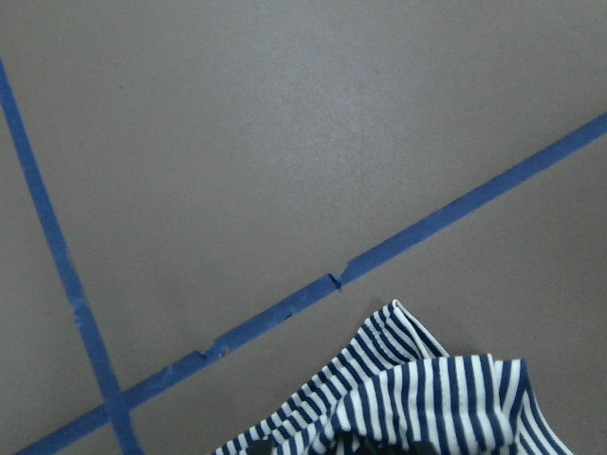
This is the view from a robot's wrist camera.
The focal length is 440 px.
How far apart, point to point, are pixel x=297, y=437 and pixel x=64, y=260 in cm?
~16.5 centimeters
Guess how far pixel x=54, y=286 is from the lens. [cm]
~24.8 centimeters
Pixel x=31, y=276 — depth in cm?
~25.2 centimeters
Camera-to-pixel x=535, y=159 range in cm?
~23.6 centimeters
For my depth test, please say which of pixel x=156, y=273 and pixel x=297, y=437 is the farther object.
pixel x=156, y=273
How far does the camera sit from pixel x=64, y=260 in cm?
~25.3 centimeters
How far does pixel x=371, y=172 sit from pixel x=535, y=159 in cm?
~8.8 centimeters
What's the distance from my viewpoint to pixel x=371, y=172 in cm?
~24.6 centimeters
